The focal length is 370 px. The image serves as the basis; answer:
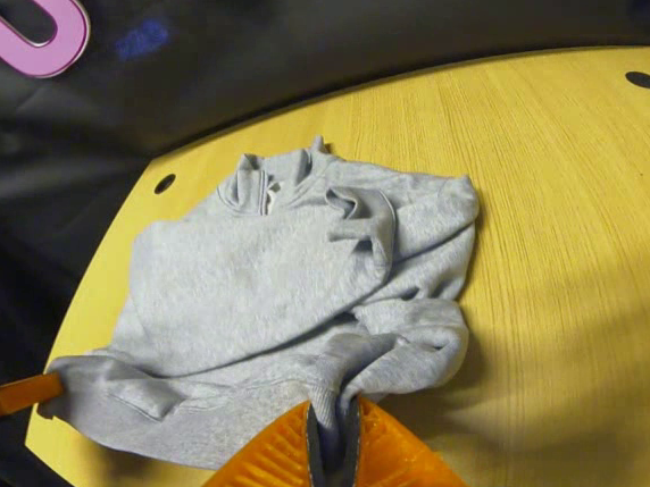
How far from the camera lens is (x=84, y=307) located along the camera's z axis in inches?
19.85

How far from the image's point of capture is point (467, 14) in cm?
37.8

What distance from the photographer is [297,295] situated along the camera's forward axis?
0.293 m

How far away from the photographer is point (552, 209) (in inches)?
11.33

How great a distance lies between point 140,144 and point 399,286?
24.84 inches

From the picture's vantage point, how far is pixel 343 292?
0.271 m

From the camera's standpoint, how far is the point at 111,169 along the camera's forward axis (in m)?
0.669

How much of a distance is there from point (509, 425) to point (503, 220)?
7.87 inches

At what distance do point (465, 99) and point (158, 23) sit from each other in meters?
0.479

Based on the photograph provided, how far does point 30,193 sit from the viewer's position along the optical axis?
2.021ft

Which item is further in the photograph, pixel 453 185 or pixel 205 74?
pixel 205 74

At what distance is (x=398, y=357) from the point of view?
16.5 cm

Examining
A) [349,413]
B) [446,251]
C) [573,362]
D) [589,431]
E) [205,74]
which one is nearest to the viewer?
[349,413]

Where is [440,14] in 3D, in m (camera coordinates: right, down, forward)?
(0.157, -0.358, 0.388)

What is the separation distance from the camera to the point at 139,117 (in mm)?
586

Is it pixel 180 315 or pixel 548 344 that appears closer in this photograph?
pixel 548 344

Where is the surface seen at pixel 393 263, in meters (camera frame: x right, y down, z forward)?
(0.055, 0.018, 0.286)

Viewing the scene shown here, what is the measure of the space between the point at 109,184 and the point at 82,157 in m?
0.103

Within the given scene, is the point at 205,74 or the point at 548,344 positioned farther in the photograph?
the point at 205,74

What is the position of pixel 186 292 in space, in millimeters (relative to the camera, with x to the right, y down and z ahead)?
(-139, 55, 345)

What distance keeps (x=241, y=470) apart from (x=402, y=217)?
0.254 meters

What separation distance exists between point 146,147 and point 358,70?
447mm

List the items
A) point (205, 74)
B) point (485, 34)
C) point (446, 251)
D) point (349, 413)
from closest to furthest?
point (349, 413), point (446, 251), point (485, 34), point (205, 74)
